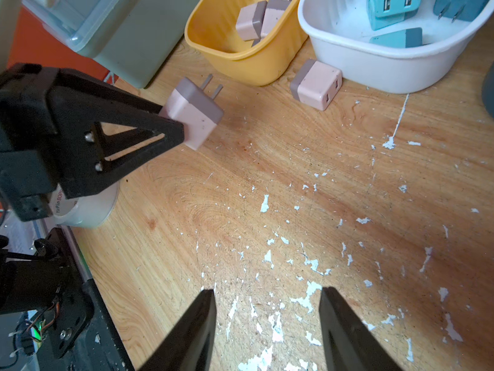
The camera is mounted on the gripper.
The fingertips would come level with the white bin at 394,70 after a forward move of 14.1 cm.
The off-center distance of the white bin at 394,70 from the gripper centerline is 10.9 cm to the right.
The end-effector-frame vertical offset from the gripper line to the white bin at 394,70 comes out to 8.7 cm up.
